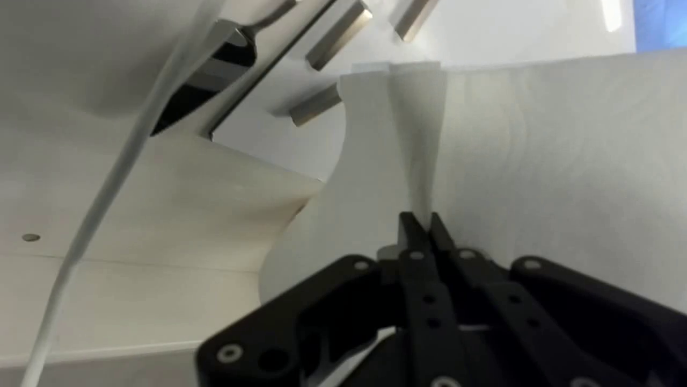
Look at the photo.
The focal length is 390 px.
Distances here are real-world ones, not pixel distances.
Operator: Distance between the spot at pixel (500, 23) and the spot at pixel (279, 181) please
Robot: It comes to 28.1 cm.
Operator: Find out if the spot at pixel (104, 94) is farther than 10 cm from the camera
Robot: yes
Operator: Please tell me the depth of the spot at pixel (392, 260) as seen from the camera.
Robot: About 13.4 cm from the camera.
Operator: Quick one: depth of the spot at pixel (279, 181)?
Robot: 45.8 cm.
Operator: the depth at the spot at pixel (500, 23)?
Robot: Its depth is about 37.6 cm.
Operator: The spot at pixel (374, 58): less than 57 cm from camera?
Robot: yes
